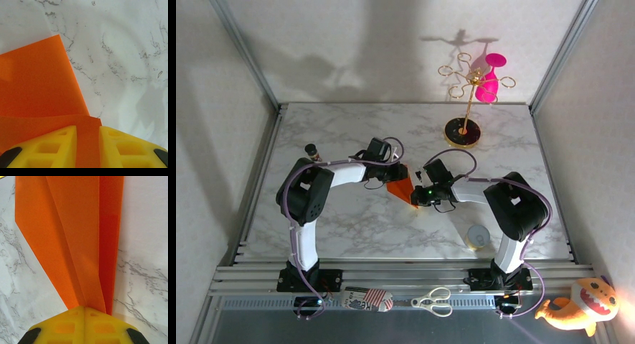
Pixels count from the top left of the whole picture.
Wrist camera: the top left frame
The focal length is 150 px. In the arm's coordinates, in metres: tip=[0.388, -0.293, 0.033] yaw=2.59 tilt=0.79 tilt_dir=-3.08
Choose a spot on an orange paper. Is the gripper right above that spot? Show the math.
Orange paper: pixel (24, 81)
Going straight down, the gripper lands at: (83, 131)
Gap right in the picture ≈ -0.034 m
Gap up in the picture ≈ 0.034 m
Picture right, in the arm's axes = (cos(yaw), sin(yaw)) = (cos(2.59), sin(2.59)) = (-0.852, 0.524)
Picture up, in the arm's axes = (-sin(yaw), cos(yaw)) = (-0.524, -0.852)
Move = gap right * picture right + gap up * picture up = -0.034 * (-0.852, 0.524) + 0.034 * (-0.524, -0.852) = (0.011, -0.047) m
Target = tip + move = (0.388, -0.293) + (0.011, -0.047) = (0.399, -0.340) m
Distance to move = sqrt(0.011^2 + (-0.047)^2) = 0.048 m
Lined up (within 0.02 m)? 0.048 >= 0.02, so no
